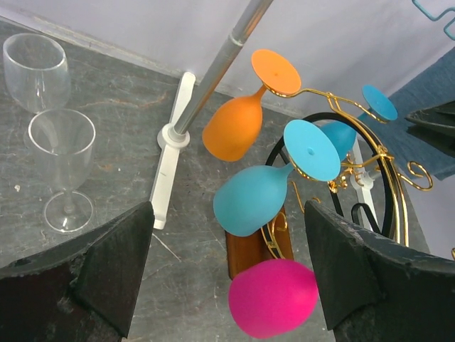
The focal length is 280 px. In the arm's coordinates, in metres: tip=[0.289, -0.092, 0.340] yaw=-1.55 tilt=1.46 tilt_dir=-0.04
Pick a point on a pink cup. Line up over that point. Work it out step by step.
Pink cup: pixel (274, 295)
Going straight down, the gripper lands at: (130, 295)
Error right in the picture ≈ 0.120 m
Error up in the picture ≈ -0.018 m
Picture right, in the arm's axes = (cos(yaw), sin(yaw)) = (cos(-1.55), sin(-1.55)) = (0.021, -1.000)
Picture up, in the arm's axes = (-sin(yaw), cos(yaw)) = (1.000, 0.021)
Move = error right * picture right + error up * picture up = 0.120 * (0.021, -1.000) + (-0.018) * (1.000, 0.021) = (-0.015, -0.120) m
New position = tip + move = (0.289, -0.092) + (-0.015, -0.120) = (0.274, -0.212) m
Distance to move = sqrt((-0.015)^2 + (-0.120)^2) = 0.121 m
Lined up already (within 0.02 m)? 0.121 >= 0.02, so no
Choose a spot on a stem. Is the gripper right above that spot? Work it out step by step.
Stem: pixel (68, 204)
Going straight down, the gripper lands at: (130, 295)
Error right in the picture ≈ -0.113 m
Error up in the picture ≈ 0.119 m
Picture right, in the arm's axes = (cos(yaw), sin(yaw)) = (cos(-1.55), sin(-1.55)) = (0.021, -1.000)
Picture up, in the arm's axes = (-sin(yaw), cos(yaw)) = (1.000, 0.021)
Move = error right * picture right + error up * picture up = -0.113 * (0.021, -1.000) + 0.119 * (1.000, 0.021) = (0.117, 0.115) m
New position = tip + move = (0.289, -0.092) + (0.117, 0.115) = (0.406, 0.023) m
Distance to move = sqrt(0.117^2 + 0.115^2) = 0.164 m
Lined up (within 0.02 m)? 0.164 >= 0.02, so no
